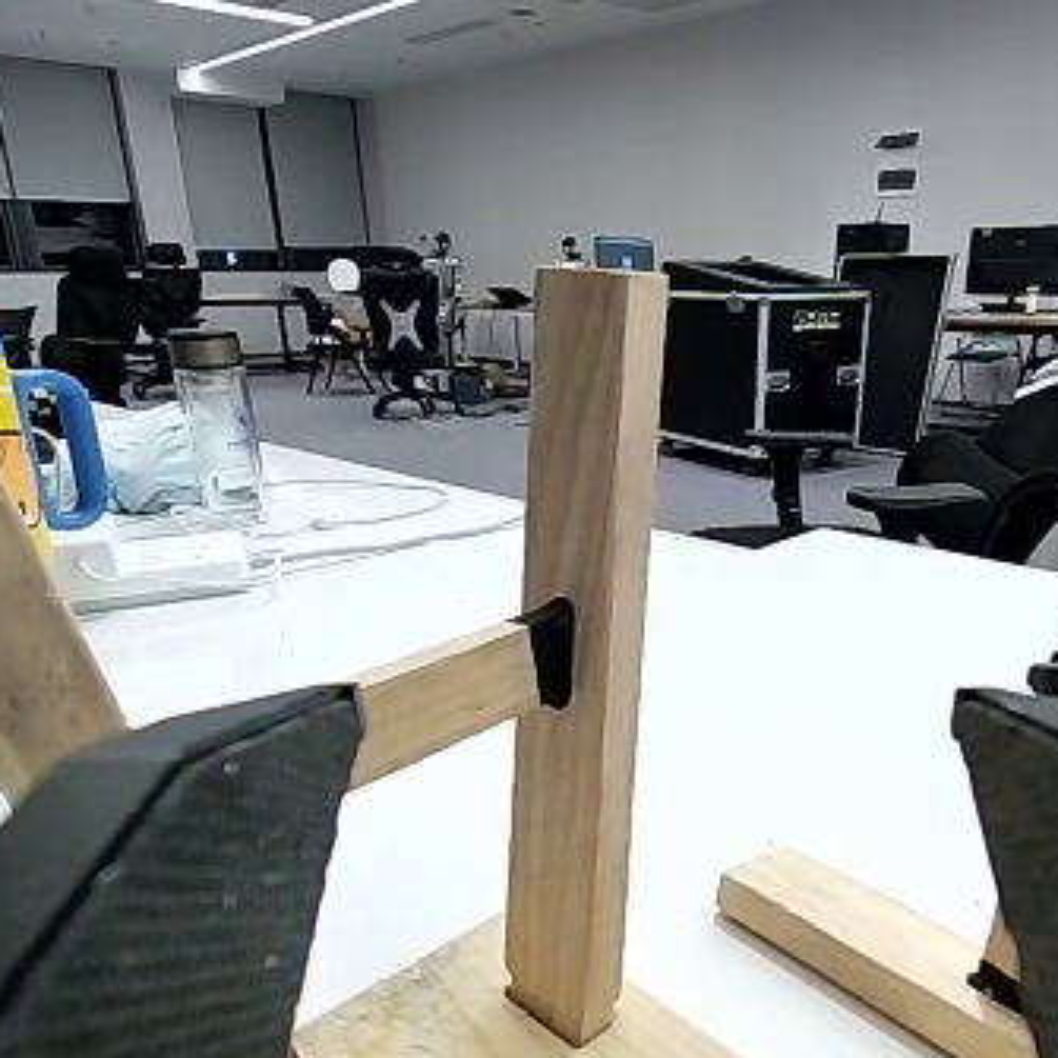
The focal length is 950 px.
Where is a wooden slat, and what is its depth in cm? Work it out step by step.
Location: (601, 330)
Edges: (560, 1033), (603, 273)
Apparent size = √((603 − 560)² + (1033 − 273)²) = 761 px
Real size ≈ 21.4 cm
Distance from the camera = focal length × real size / apparent size = 950 × 21.4 / 761 = 26.7 cm
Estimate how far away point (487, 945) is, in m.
0.32
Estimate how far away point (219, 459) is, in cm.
94.3
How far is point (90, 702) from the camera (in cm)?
16.7
